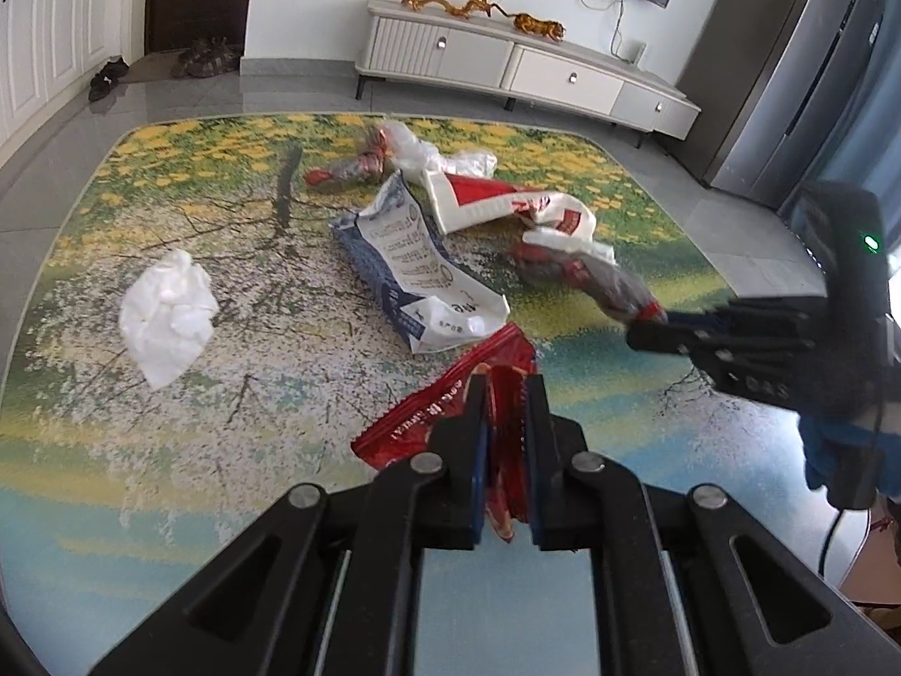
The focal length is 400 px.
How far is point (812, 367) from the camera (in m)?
0.136
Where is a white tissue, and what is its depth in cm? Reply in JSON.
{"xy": [168, 308], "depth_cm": 14.3}
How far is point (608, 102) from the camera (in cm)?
182.7
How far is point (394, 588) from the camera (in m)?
0.042
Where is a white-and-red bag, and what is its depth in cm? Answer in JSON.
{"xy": [464, 202], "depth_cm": 26.7}
